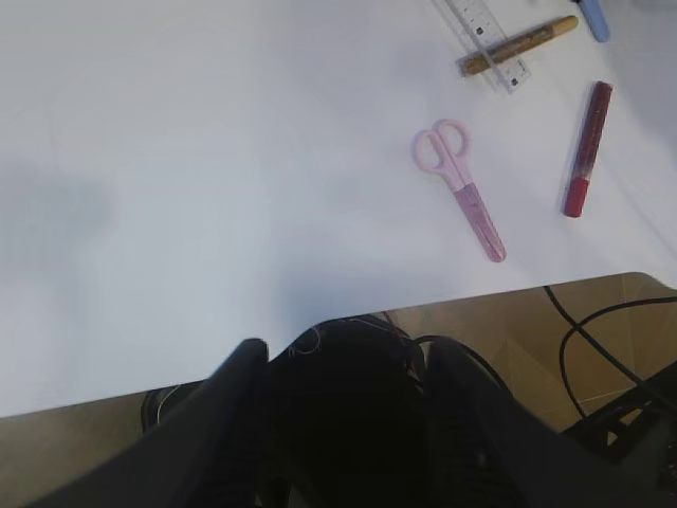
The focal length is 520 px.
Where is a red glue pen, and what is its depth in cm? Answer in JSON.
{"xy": [587, 147], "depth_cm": 46.3}
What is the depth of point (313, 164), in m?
0.378
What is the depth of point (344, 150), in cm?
38.7
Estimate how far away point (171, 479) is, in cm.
6.7
